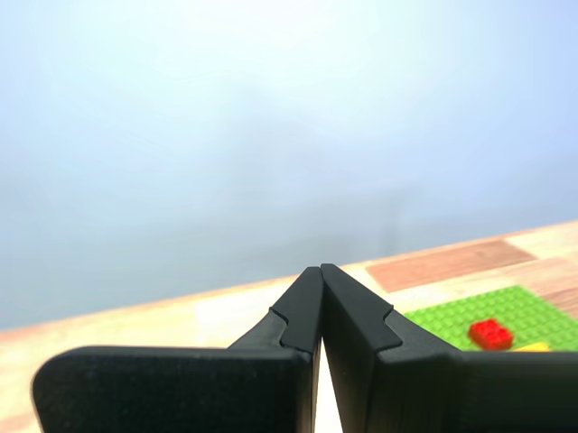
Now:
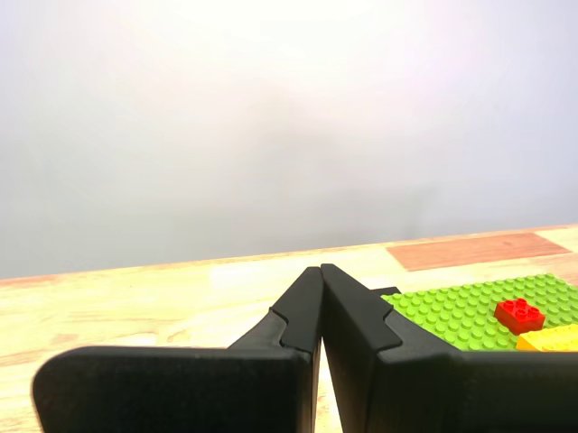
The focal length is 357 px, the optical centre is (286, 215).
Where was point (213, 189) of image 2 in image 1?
[193, 208]
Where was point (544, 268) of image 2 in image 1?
[513, 279]
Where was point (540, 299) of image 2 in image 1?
[510, 315]
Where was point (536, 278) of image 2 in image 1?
[505, 291]
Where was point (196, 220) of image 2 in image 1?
[178, 240]
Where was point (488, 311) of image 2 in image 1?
[462, 332]
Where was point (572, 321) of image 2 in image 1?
[538, 337]
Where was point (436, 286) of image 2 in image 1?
[414, 307]
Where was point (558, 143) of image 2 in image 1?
[524, 139]
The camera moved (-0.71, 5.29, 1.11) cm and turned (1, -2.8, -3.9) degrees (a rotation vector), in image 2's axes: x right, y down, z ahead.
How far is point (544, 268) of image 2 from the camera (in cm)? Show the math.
Match in image 1: (513, 279)
Lens distortion: small
With the camera's turn undone = (513, 279) rotated by (-1, 2.8, 3.9) degrees = (534, 304)
Shift in y = 304 − 268 = 36 px
Pixels from centre = 304 − 215 = 89 px
Depth = (focal length × move down − pixels from centre × move ahead) / shift = (357 × 5.29 − 89 × 1.11) / 36 = (1888.53 − 98.79) / 36 = 1789.74 / 36 = 49.7 cm
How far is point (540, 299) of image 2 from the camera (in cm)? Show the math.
Match in image 1: (510, 315)
Lens distortion: small
With the camera's turn undone = (510, 315) rotated by (-1, 2.8, 3.9) degrees = (529, 341)
Shift in y = 341 − 299 = 42 px
Pixels from centre = 341 − 215 = 126 px
Depth = (focal length × move down − pixels from centre × move ahead) / shift = (357 × 5.29 − 126 × 1.11) / 42 = (1888.53 − 139.86) / 42 = 1748.67 / 42 = 41.6 cm
